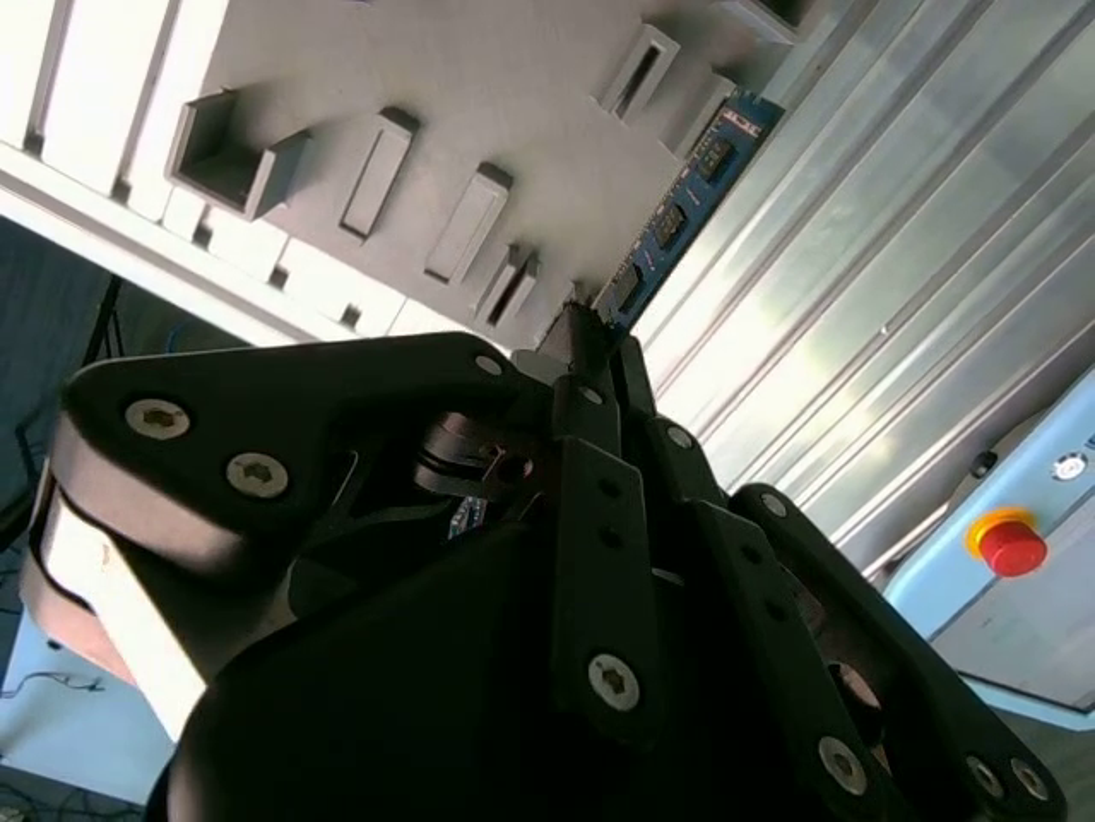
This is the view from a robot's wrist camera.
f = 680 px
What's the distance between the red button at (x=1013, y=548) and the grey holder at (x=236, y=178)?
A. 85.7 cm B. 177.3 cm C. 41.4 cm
C.
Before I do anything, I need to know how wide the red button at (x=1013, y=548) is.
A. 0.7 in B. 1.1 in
B.
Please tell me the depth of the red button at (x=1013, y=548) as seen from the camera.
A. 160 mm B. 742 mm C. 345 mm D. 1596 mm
C.
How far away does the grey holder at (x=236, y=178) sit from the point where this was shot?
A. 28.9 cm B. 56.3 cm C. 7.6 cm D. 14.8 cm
A.
